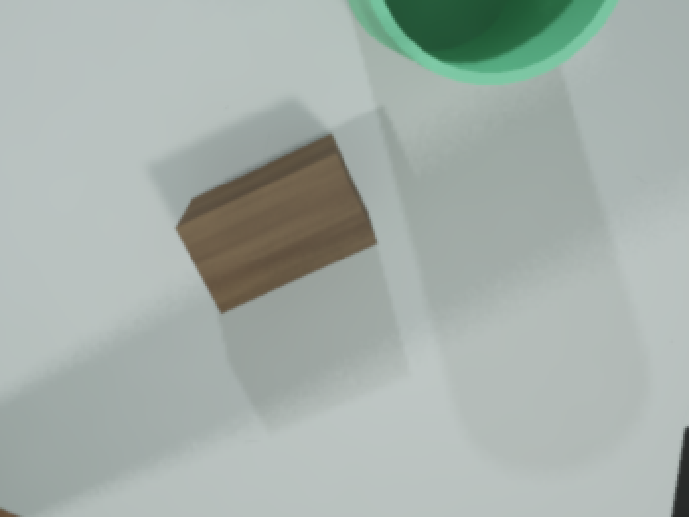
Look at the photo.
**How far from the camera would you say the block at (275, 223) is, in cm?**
26.9 centimeters

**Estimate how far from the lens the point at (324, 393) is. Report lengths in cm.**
33.6 centimeters

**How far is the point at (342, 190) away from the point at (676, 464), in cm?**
20.3 centimeters

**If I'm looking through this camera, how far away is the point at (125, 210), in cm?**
30.8 centimeters

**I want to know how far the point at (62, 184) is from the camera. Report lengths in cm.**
30.4 centimeters

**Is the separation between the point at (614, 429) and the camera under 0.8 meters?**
yes

